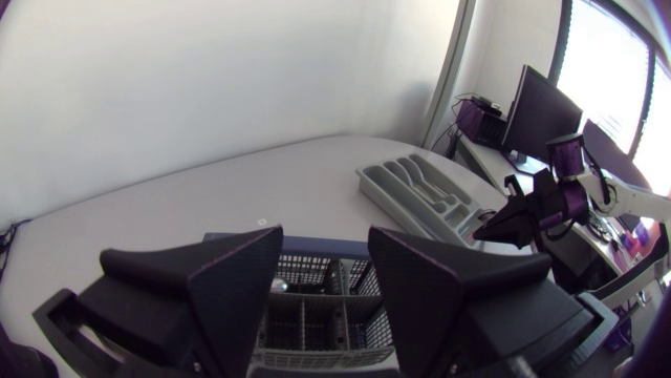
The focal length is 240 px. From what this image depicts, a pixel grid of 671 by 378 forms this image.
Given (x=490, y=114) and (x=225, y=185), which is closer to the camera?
(x=225, y=185)

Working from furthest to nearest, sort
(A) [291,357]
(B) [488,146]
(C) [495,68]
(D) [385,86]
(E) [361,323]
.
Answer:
1. (C) [495,68]
2. (B) [488,146]
3. (D) [385,86]
4. (E) [361,323]
5. (A) [291,357]

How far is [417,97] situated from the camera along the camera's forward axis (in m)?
1.183

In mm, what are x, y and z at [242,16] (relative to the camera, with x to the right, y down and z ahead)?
(-204, -381, 470)

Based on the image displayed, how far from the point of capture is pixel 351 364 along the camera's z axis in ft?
0.747

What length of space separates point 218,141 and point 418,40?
0.961 m

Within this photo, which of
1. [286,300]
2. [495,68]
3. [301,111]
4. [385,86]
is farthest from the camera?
[495,68]

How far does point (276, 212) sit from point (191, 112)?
33.5 cm

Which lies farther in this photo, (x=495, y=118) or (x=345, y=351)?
(x=495, y=118)

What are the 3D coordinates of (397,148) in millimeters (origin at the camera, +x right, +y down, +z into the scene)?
(286, -89, 911)

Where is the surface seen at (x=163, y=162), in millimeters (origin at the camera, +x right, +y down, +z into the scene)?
(-438, -24, 532)

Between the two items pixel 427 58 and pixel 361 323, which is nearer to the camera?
pixel 361 323

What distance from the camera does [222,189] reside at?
21.51 inches

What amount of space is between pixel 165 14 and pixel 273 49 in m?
0.312

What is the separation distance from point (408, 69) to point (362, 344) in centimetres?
108.5

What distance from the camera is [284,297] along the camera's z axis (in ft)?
0.830

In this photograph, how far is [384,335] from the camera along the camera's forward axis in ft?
0.796

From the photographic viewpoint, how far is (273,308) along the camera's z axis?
0.878 feet

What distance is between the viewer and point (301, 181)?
2.074ft

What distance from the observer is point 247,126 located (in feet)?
2.175

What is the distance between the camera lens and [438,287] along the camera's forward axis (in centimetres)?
5.0

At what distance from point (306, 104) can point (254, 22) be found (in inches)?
12.83

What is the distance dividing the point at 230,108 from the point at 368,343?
62.0cm
